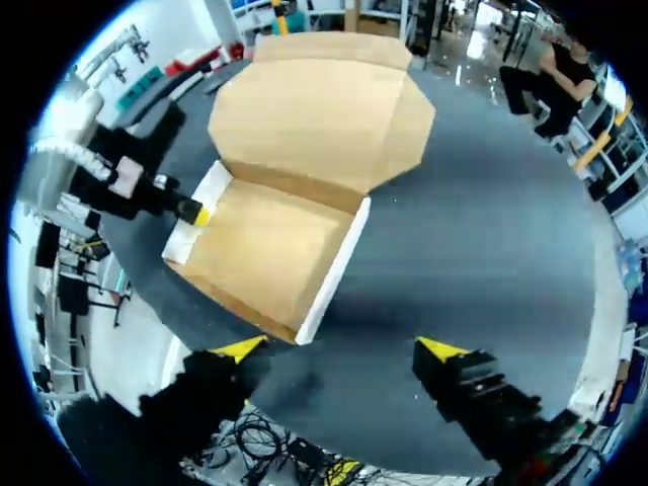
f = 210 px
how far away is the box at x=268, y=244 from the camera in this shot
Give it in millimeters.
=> 223mm
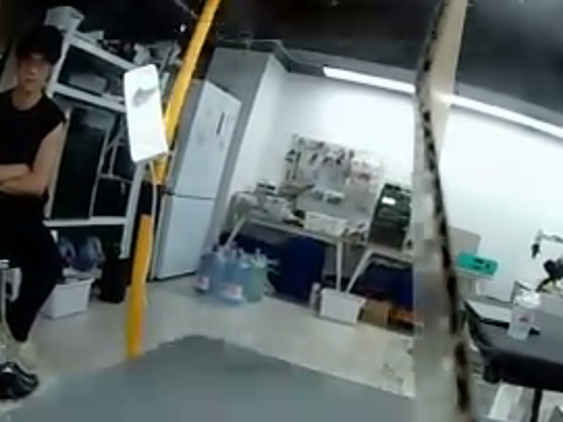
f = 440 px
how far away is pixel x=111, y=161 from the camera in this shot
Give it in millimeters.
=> 3647mm
